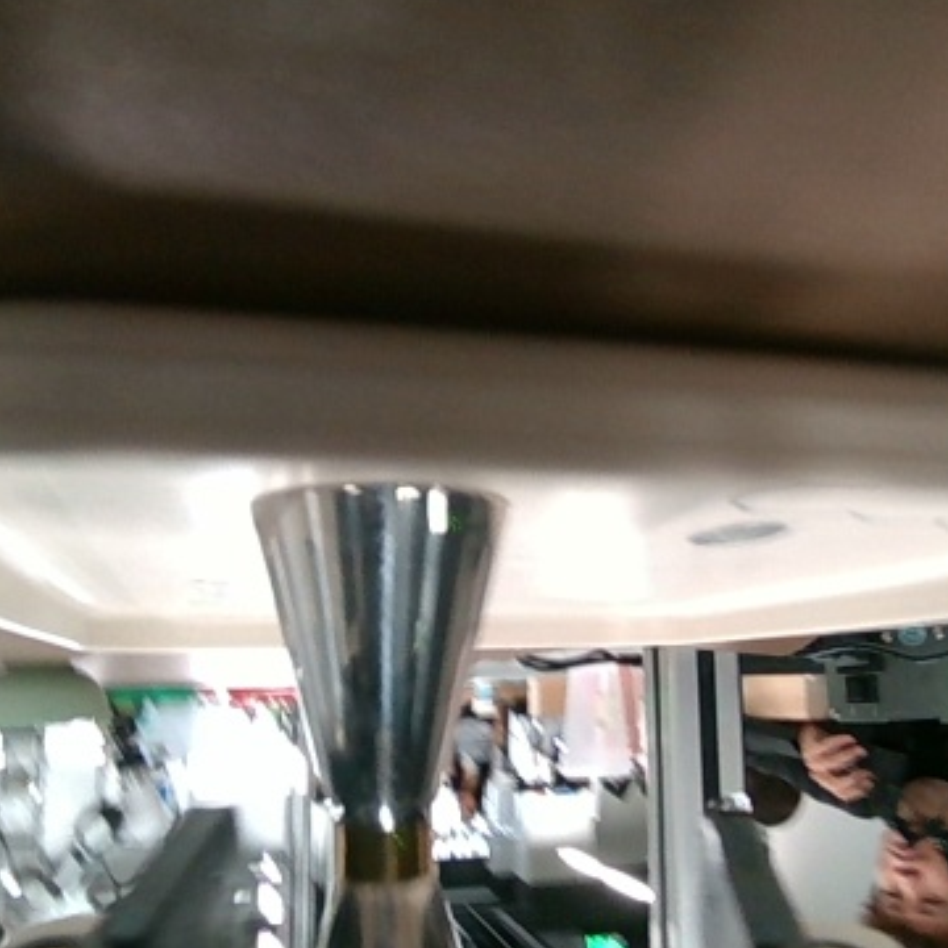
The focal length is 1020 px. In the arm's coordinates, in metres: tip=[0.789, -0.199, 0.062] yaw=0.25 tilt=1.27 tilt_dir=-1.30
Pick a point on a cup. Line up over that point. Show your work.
Cup: at (375, 651)
Spot straight below the gripper: (453, 514)
Offset right in the image ≈ -0.008 m
Offset up in the image ≈ 0.039 m (measured in the arm's xy plane; from this camera angle, the point appears below the landing spot)
Image right, in the arm's axes = (cos(yaw), sin(yaw)) = (cos(0.25), sin(0.25)) = (0.969, 0.247)
Image up, in the arm's axes = (-sin(yaw), cos(yaw)) = (-0.247, 0.969)
Move = offset right × image right + offset up × image up = -0.008 × (0.969, 0.247) + 0.039 × (-0.247, 0.969) = (-0.017, 0.036) m
Goal = tip + move = (0.789, -0.199) + (-0.017, 0.036) = (0.772, -0.163) m
Distance to move = √((-0.017)² + 0.036²) = 0.040 m
Lined up already (within 0.02 m)? 0.040 ≥ 0.02, so no
